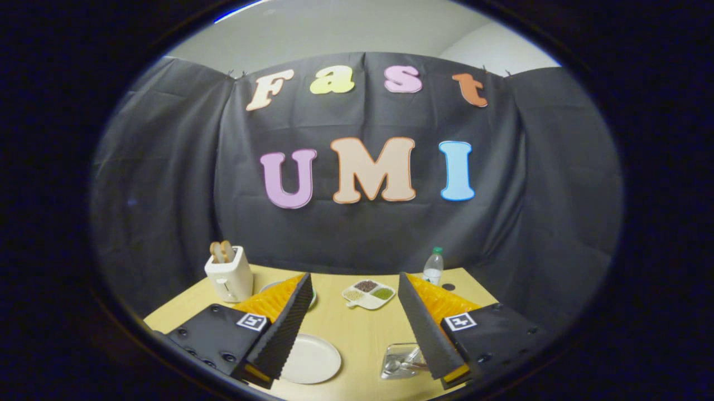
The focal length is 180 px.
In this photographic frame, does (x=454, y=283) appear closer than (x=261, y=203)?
Yes

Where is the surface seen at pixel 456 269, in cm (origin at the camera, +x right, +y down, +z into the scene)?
(45.8, 33.9, 74.2)

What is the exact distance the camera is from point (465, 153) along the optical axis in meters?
0.689

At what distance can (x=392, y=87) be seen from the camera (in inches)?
26.14

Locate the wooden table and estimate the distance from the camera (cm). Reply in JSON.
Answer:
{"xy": [357, 328], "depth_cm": 41.6}

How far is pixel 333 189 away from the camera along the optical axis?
0.775 meters

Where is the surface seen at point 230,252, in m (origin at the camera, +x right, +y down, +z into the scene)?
(-0.498, 0.193, 0.550)

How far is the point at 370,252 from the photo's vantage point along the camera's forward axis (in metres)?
0.809

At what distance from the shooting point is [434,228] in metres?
0.762

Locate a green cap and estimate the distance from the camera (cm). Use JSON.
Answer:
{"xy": [438, 250], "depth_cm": 49.8}

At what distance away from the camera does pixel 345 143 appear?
28.89 inches

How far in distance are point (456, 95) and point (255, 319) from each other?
103.6 centimetres

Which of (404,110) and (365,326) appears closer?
(365,326)

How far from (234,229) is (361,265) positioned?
2.483 ft

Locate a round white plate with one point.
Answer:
(312, 359)

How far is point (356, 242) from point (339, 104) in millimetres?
730

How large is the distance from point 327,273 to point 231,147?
0.954 m

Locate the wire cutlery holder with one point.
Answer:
(398, 360)

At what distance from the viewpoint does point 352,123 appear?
0.714m

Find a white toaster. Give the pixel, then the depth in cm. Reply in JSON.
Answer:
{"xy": [230, 273], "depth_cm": 44.6}

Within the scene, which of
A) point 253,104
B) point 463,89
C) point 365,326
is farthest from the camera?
point 253,104

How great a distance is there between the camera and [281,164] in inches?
30.60
